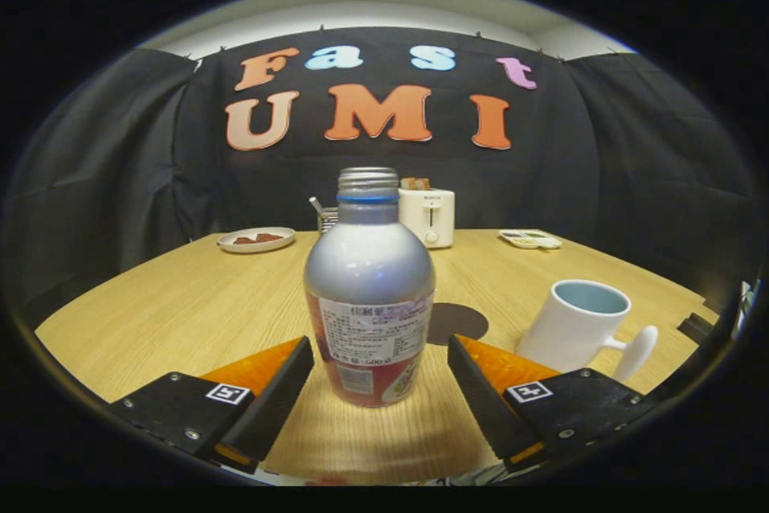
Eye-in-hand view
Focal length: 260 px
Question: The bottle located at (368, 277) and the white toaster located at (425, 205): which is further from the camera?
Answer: The white toaster, I'd say.

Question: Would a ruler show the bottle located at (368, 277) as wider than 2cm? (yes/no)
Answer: yes

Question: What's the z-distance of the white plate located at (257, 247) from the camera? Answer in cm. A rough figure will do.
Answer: Roughly 50cm from the viewpoint.

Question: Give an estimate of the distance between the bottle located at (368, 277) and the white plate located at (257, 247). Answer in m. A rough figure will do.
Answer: That's roughly 0.46m.

